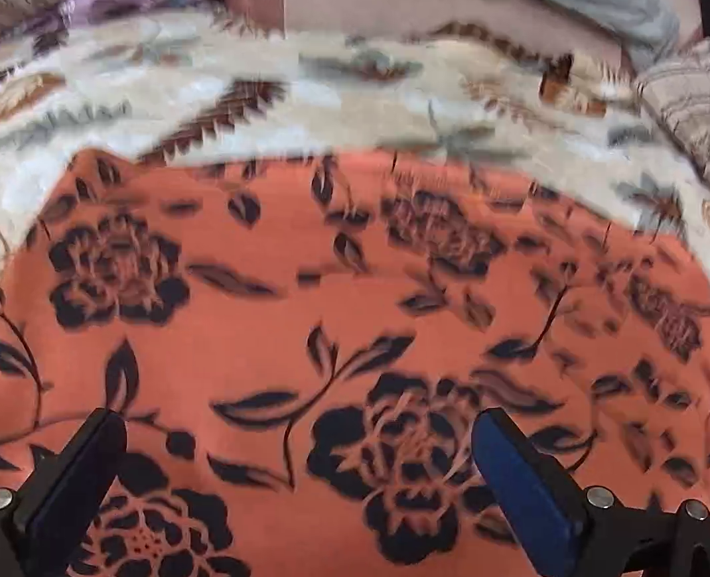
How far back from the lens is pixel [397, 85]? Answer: 41.5 cm
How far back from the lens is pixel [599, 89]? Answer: 55.8 cm
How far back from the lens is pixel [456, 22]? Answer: 52.0 cm
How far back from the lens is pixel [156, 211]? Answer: 20.1 cm
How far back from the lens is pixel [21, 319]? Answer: 13.2 cm
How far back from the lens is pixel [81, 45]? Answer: 40.1 cm
